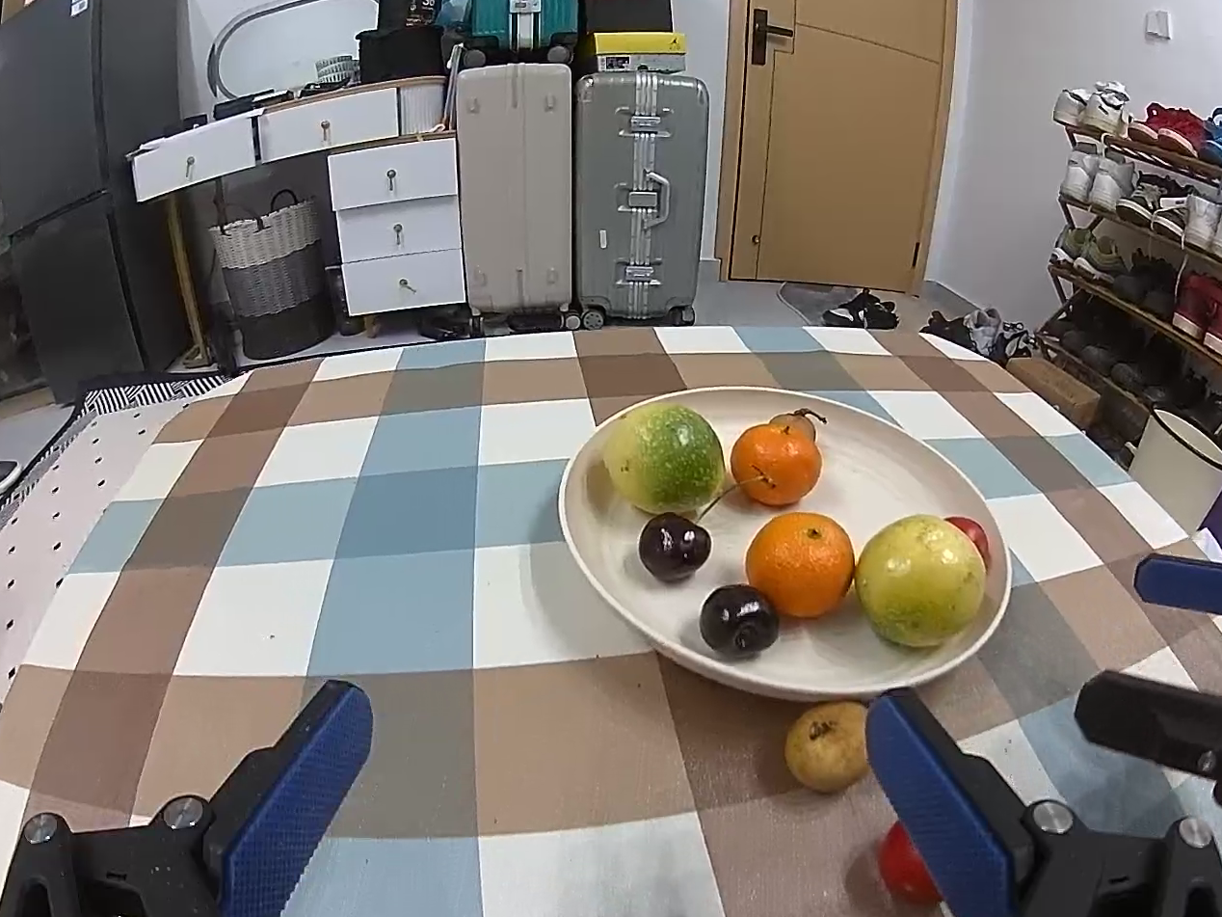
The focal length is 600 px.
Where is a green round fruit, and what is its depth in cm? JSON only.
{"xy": [665, 456], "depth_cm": 24.1}
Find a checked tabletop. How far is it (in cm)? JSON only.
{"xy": [403, 528], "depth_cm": 26.0}
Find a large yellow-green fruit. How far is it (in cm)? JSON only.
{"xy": [920, 581], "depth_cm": 18.5}
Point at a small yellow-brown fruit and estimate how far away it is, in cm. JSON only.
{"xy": [827, 745], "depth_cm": 15.8}
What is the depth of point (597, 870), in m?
0.147
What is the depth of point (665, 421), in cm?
24.6
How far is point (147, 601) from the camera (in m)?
0.208
